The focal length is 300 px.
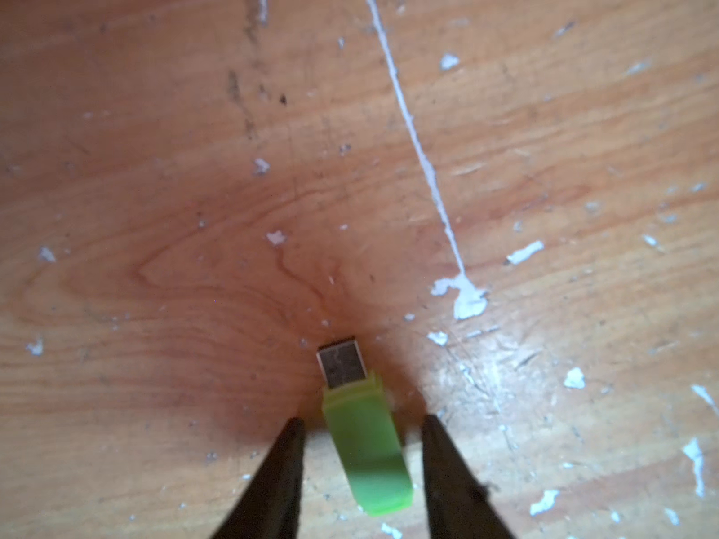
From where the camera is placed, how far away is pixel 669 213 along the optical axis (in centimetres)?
8.1

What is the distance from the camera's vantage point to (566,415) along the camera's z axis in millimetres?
96

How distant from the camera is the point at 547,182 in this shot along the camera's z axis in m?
0.079

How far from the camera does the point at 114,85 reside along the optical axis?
73mm

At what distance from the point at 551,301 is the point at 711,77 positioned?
0.213 feet

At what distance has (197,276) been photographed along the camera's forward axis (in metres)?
0.085

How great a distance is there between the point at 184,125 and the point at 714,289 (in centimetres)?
15.2

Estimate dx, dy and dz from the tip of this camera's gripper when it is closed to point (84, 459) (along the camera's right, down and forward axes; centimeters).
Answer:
(-8.7, 0.8, 0.1)

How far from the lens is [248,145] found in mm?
77

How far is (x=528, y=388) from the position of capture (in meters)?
0.094

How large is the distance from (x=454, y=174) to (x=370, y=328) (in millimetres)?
46

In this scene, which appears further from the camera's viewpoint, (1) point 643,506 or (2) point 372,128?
(1) point 643,506

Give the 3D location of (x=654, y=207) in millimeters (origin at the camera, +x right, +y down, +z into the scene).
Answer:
(81, -16, 81)

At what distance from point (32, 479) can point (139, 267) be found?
0.252ft

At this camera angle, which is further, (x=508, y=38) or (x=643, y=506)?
(x=643, y=506)

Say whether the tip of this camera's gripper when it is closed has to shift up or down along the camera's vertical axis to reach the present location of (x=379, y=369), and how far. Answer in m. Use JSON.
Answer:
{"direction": "up", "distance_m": 0.020}

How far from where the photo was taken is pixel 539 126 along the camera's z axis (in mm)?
76

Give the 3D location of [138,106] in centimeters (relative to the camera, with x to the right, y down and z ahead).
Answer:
(-5.5, -3.8, 7.4)

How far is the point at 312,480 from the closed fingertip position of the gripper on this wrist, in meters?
0.024

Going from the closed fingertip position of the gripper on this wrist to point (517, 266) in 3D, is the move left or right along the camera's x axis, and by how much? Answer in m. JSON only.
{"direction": "right", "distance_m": 0.043}

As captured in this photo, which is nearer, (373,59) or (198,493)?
(373,59)

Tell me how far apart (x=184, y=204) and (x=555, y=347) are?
0.112 metres

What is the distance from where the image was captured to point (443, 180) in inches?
3.11

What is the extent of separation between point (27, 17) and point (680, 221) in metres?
0.172

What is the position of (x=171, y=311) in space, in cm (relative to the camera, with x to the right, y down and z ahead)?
(-5.3, 1.1, 8.7)
